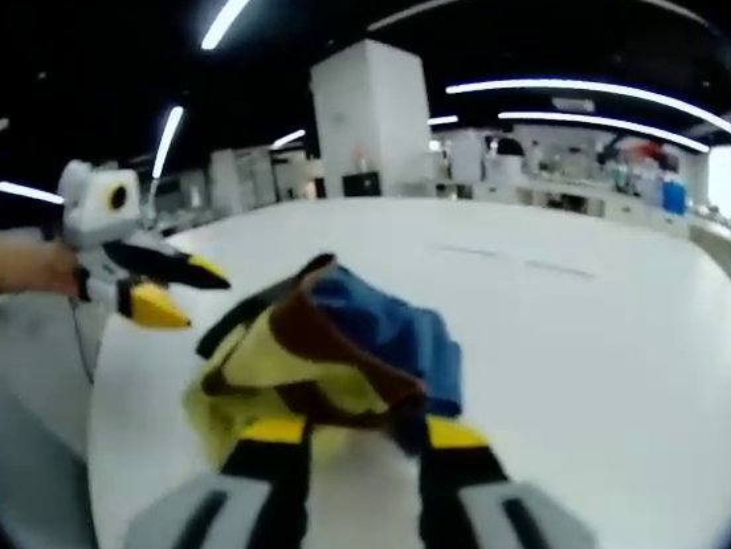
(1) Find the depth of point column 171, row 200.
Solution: The camera is 177.8 in from point column 171, row 200.
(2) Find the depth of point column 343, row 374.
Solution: The camera is 4.5 in from point column 343, row 374.
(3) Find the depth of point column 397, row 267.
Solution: The camera is 16.6 in from point column 397, row 267.
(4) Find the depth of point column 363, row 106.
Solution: The camera is 102.4 in from point column 363, row 106.
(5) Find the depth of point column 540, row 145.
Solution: The camera is 188.4 in from point column 540, row 145.
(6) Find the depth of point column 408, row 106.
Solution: The camera is 111.5 in from point column 408, row 106.
